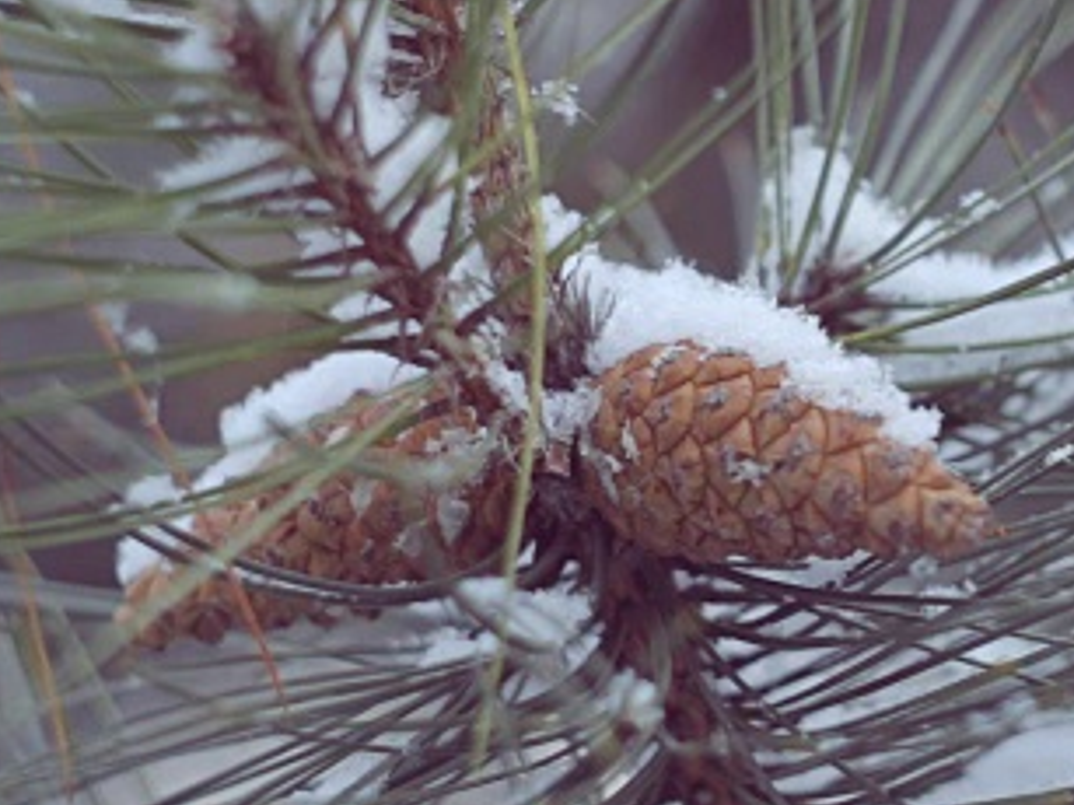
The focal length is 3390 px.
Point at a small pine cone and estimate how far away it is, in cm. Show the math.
Position in the image: (760, 467)
Edges: (592, 425), (998, 526)
Apparent span = sqrt((998 - 592)**2 + (526 - 425)**2) = 418 px
Actual span ~ 6.2 cm
Distance = focal length * actual span / apparent span = 3390 * 6.2 / 418 = 50.3 cm
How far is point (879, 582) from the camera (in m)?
0.560
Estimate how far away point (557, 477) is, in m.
0.538
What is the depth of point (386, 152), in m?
0.488
